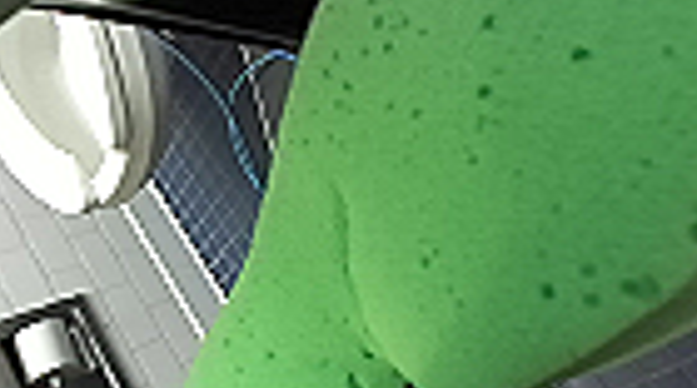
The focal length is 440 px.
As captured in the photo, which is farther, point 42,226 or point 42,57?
point 42,226

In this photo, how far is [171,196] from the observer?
1138 mm

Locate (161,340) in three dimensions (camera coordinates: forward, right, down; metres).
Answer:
(0.967, -0.413, 0.326)

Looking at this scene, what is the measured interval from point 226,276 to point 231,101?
0.42m

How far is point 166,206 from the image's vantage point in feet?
3.84

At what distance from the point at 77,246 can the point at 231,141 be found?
440mm

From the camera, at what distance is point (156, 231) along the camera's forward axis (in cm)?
111.9

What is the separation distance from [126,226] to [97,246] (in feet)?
0.29

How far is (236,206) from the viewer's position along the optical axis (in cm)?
99.9

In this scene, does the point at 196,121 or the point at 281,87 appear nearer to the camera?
the point at 281,87

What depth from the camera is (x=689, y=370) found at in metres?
0.63

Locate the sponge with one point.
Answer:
(515,191)

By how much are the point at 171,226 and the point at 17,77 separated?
49.3 centimetres

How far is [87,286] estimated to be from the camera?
38.20 inches

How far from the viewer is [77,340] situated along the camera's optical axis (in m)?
0.90

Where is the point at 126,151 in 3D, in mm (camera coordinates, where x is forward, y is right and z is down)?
(578, -289, -55)

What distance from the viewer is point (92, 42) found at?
546 millimetres
